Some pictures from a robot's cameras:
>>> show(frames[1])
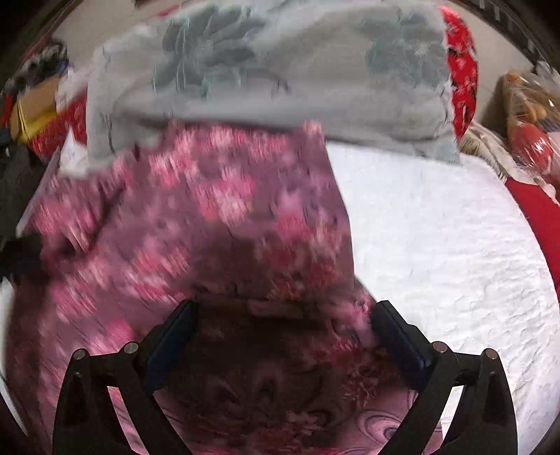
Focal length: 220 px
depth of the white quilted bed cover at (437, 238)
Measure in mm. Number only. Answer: 156
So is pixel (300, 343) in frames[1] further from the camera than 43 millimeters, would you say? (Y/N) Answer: Y
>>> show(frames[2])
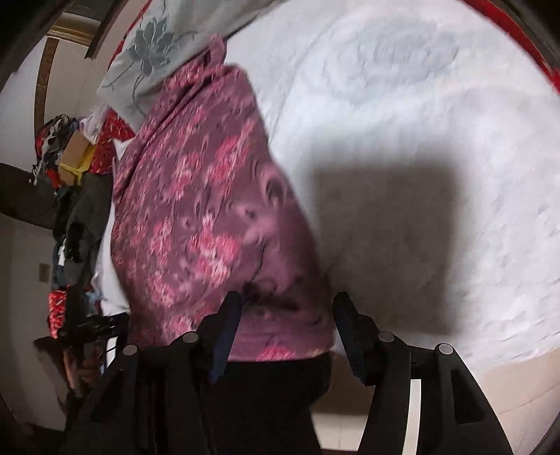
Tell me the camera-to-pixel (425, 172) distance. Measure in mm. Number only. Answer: 90
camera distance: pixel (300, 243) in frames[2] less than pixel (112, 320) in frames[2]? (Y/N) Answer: Y
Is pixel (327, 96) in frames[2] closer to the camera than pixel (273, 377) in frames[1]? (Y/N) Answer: N
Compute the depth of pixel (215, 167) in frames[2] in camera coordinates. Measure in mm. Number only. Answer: 182
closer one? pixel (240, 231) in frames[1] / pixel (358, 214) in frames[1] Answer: pixel (240, 231) in frames[1]
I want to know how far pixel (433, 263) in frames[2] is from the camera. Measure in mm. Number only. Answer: 88
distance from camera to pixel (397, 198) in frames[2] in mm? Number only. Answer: 99
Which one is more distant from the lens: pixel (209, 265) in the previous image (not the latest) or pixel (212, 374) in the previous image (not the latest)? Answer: pixel (209, 265) in the previous image (not the latest)
